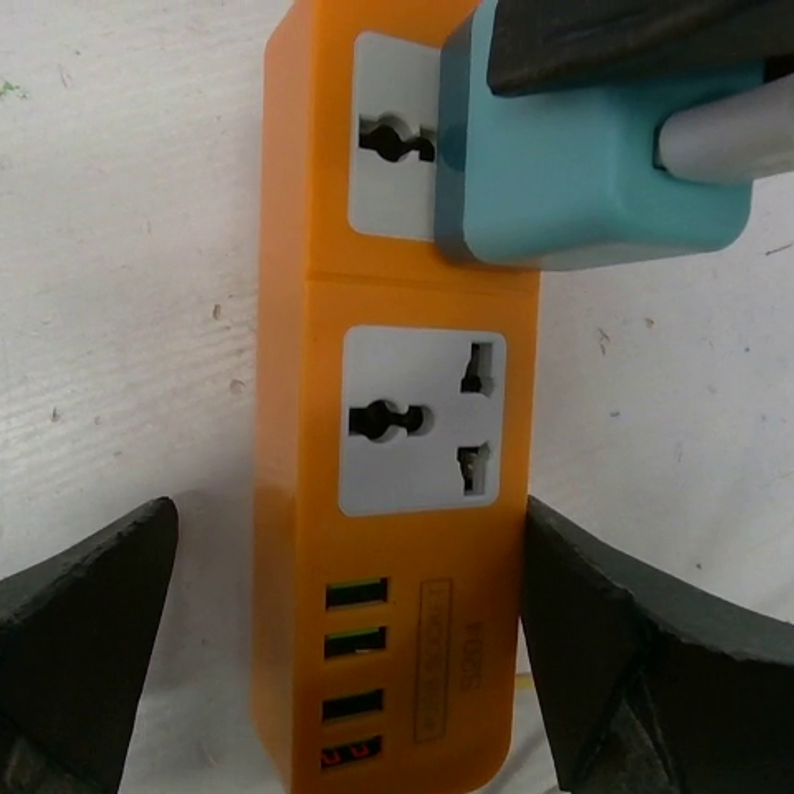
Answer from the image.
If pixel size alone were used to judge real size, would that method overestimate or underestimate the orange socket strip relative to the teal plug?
underestimate
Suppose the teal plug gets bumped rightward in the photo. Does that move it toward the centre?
no
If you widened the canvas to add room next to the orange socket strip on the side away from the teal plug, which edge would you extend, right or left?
left
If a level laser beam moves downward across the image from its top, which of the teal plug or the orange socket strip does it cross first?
the teal plug
